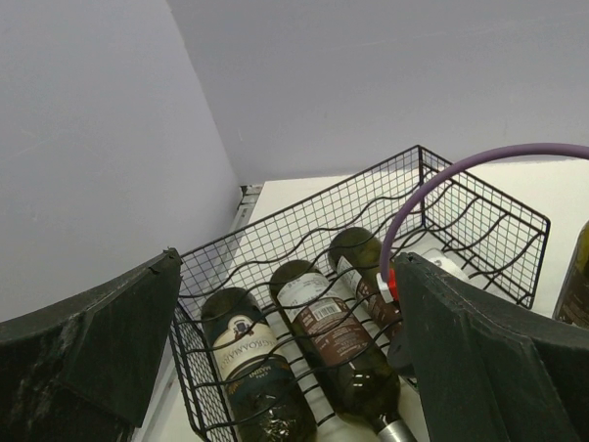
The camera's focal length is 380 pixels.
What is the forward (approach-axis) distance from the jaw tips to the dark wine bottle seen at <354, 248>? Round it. Around 20 centimetres
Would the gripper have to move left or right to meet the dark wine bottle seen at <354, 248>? Right
